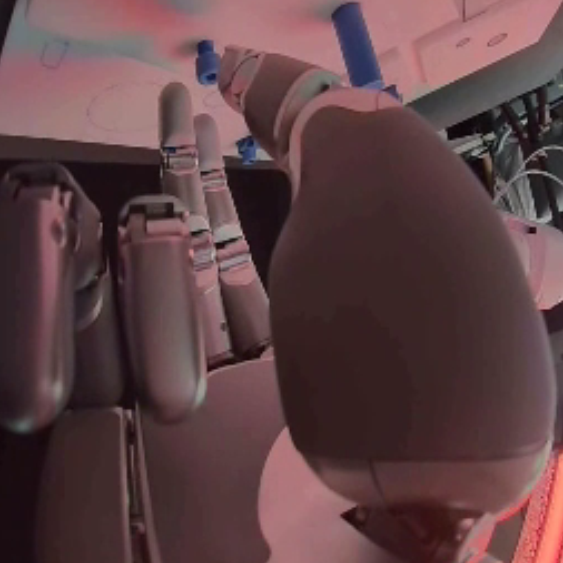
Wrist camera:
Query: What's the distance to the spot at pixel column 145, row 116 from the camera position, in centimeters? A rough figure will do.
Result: 19 centimeters.
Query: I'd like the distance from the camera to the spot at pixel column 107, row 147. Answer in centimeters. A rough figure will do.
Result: 22 centimeters.
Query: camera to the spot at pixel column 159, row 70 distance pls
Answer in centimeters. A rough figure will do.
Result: 15 centimeters.
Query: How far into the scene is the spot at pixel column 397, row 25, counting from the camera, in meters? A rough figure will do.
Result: 0.16 meters.
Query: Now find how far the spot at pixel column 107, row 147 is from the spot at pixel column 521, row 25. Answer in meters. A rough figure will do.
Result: 0.40 meters.
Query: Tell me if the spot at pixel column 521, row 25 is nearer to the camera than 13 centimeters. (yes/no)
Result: No.
